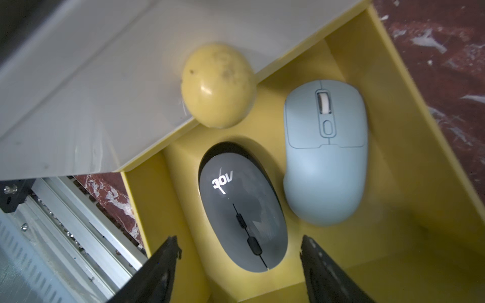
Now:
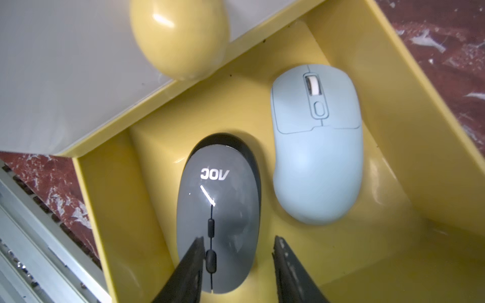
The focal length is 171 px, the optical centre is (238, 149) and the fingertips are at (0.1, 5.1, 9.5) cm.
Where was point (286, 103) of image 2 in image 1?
[298, 118]
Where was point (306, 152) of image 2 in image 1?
[314, 166]
